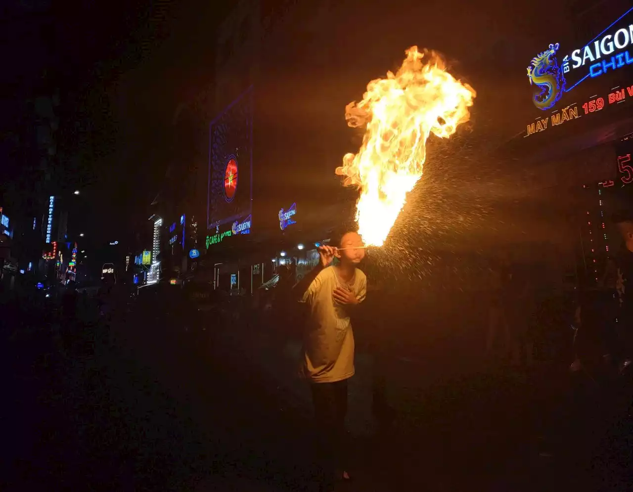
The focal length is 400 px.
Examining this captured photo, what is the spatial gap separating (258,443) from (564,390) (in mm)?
4338

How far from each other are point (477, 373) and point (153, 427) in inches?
202

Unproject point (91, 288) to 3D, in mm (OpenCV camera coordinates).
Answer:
(-23502, 4437, 41938)

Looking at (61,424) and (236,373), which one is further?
(236,373)

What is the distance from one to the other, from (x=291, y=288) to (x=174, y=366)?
579cm

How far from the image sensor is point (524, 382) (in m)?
6.12

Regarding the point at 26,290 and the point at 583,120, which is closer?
the point at 583,120

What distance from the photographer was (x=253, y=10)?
34469mm

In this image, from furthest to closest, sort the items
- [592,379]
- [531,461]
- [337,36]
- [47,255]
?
[47,255] → [337,36] → [592,379] → [531,461]

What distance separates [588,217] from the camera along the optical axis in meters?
8.84

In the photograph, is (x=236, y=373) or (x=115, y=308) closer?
(x=236, y=373)

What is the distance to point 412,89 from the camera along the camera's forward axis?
595 centimetres

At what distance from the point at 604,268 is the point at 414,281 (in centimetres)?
425

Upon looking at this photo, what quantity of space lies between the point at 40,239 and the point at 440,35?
46.4m

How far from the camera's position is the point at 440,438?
429 centimetres

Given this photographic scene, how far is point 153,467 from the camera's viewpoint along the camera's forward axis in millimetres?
3658

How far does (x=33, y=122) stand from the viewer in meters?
30.4

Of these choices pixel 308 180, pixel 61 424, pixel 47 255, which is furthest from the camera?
pixel 47 255

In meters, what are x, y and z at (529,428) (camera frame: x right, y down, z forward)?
(2.36, 2.01, 4.44)

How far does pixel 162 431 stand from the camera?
15.0 feet

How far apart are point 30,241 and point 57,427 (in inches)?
1779

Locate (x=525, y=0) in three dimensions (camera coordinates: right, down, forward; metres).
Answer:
(5.40, -6.32, 10.36)

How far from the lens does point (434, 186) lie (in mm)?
11758
